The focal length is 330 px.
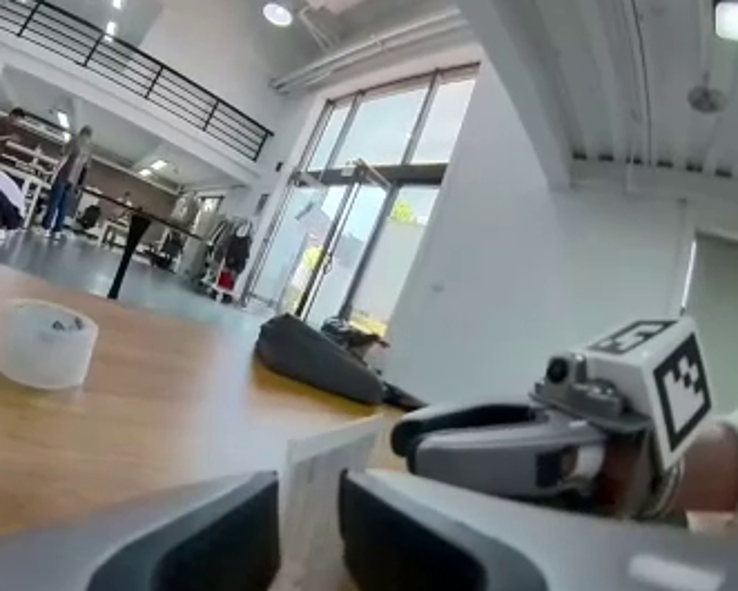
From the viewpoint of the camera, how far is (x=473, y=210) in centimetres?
323.7

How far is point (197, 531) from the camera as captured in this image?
0.060m

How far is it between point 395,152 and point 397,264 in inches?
64.14

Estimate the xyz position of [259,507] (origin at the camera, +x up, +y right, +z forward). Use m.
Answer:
(-0.062, -0.029, 0.083)

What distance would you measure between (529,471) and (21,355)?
1.398ft

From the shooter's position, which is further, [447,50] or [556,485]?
[447,50]

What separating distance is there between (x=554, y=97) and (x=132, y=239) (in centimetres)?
280.9

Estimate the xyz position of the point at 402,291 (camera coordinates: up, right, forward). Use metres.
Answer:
(0.046, 0.341, 3.463)

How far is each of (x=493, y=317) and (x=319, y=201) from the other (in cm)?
302.3

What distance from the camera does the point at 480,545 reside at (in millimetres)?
60

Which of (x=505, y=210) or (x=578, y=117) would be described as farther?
(x=505, y=210)

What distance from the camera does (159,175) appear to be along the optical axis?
523.9 centimetres

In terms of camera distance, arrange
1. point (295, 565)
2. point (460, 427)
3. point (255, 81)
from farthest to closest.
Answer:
point (255, 81) → point (460, 427) → point (295, 565)

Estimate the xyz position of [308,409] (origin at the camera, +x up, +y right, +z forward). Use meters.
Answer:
(-0.206, -0.104, 0.579)

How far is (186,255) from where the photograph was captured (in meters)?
5.246

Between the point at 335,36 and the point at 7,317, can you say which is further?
the point at 335,36

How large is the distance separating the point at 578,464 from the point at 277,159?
234.23 inches

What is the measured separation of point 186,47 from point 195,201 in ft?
15.653

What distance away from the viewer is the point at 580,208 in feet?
8.692

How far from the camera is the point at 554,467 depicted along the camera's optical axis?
16.2cm

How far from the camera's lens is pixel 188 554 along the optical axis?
0.183 ft

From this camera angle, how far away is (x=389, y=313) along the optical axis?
374.1cm

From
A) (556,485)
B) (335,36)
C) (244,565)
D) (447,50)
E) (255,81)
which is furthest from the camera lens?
(255,81)
